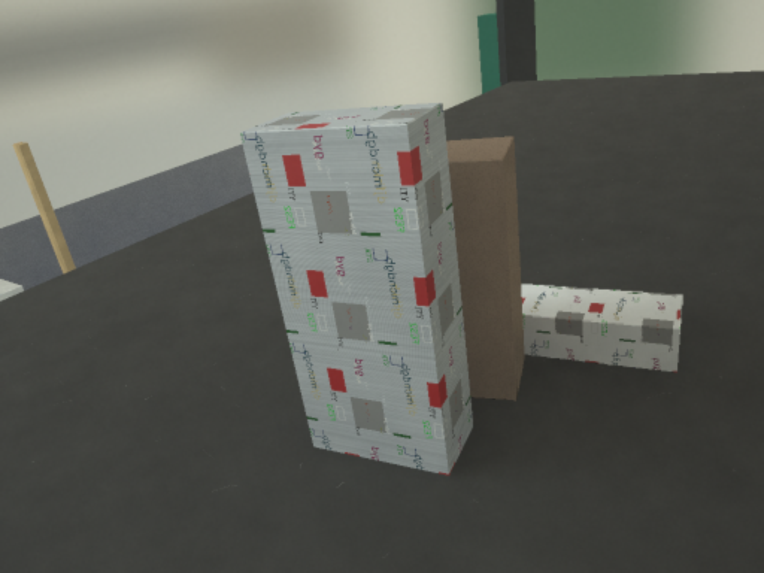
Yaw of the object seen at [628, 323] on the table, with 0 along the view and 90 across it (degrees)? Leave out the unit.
61
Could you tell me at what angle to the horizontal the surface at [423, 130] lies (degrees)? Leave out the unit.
90
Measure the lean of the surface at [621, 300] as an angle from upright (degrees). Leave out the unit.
90
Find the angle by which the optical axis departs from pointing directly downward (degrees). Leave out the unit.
65
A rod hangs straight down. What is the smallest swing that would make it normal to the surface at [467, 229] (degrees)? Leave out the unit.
90
